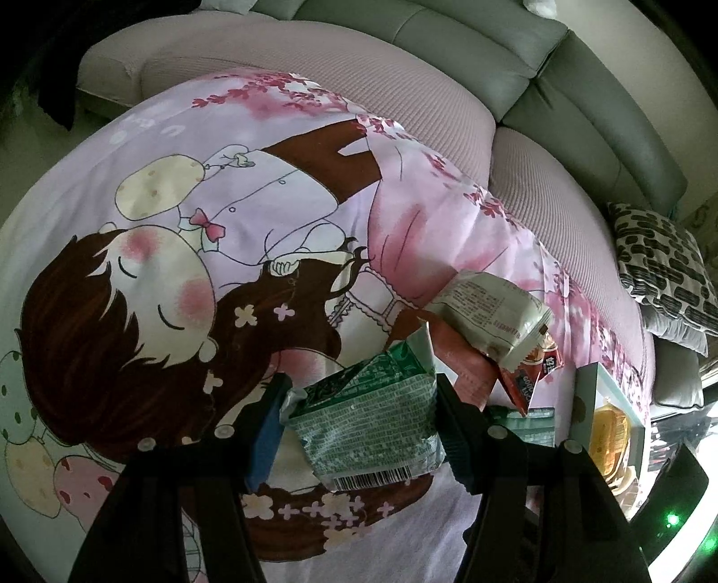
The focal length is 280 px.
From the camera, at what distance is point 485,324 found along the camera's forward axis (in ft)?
0.499

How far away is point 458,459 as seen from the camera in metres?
0.073

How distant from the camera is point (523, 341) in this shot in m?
0.142

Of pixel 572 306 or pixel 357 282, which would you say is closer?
pixel 357 282

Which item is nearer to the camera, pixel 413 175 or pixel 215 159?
pixel 215 159

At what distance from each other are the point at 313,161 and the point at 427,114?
295 mm

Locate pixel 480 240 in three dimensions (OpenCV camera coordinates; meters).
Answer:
(0.115, -0.064, 0.235)

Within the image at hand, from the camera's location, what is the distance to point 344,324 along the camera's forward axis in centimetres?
16.0

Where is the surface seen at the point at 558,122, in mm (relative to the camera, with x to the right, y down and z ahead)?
(609, -566, 520)

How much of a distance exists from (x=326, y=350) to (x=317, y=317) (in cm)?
2.0

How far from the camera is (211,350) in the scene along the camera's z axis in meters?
0.128

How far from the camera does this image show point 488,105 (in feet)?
1.942

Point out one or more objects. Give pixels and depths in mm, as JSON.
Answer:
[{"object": "crinkled green-and-silver foil snack packet", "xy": [372, 431], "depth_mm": 97}]

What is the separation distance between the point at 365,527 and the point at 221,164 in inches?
9.94

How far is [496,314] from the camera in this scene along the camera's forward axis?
0.153 metres

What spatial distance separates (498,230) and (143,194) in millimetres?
315

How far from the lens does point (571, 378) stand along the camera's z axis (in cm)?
22.5
